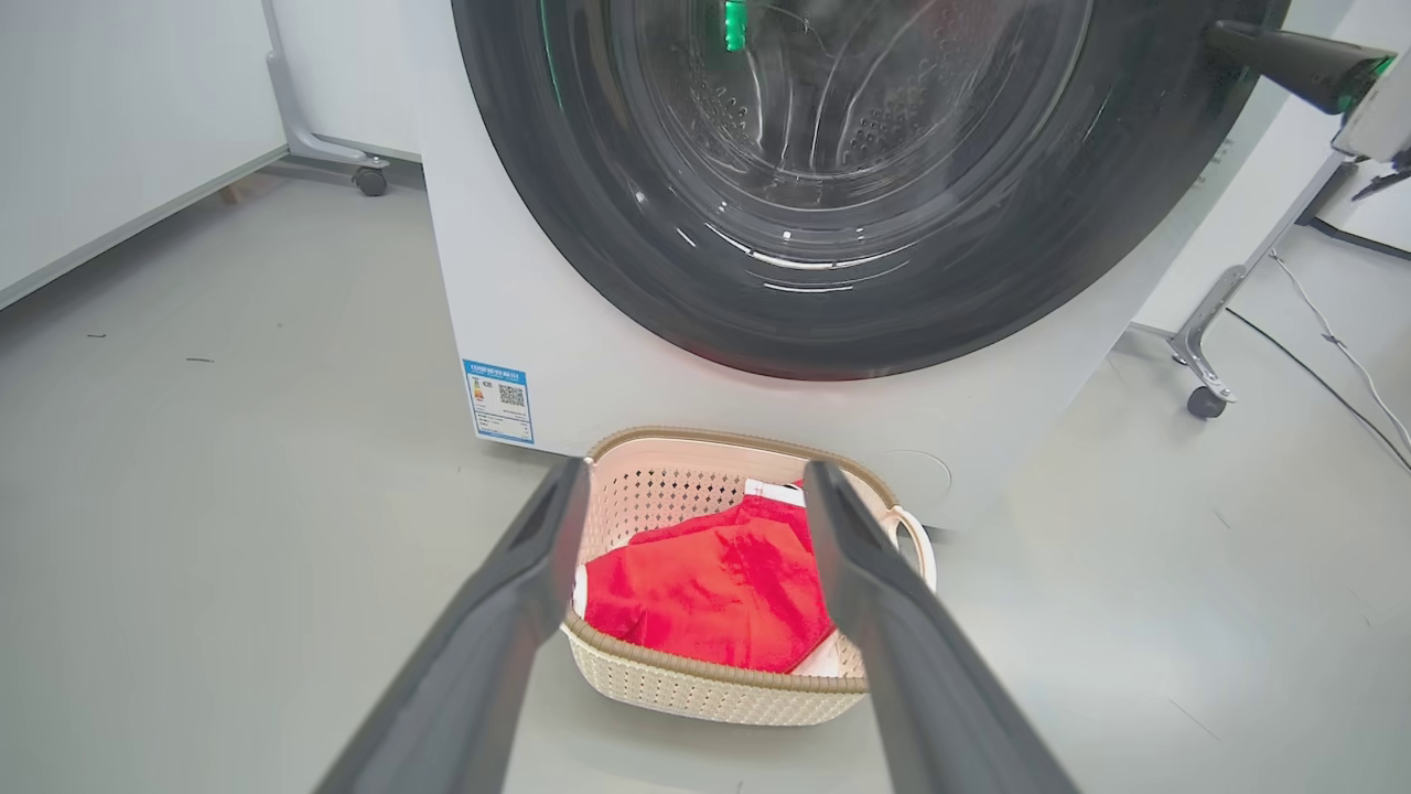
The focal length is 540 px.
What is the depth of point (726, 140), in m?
0.408
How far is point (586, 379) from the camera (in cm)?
52.3
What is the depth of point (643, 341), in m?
0.486
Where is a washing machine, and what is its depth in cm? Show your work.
Pixel: (816, 216)
Endpoints: (441, 264), (1169, 264)
Apparent span = 1169 - 441 = 728 px
Physical span ~ 57.5 cm
Depth = focal length * physical span / apparent span = 540 * 57.5 / 728 = 42.7 cm
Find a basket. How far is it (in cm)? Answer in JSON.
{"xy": [674, 472], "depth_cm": 51.1}
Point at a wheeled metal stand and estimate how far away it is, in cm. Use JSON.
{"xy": [311, 147], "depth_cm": 102.4}
